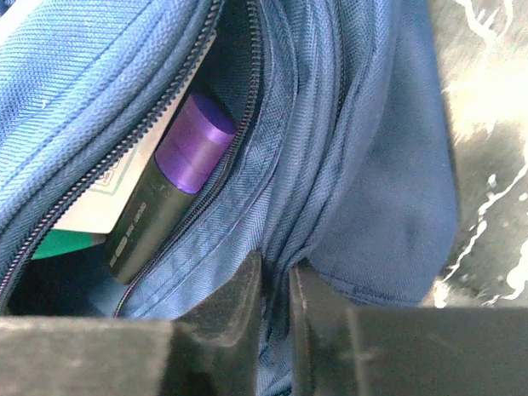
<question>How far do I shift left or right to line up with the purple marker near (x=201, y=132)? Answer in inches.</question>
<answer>left: 0.8</answer>
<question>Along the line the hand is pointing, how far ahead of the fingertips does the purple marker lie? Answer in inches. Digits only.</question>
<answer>0.9</answer>
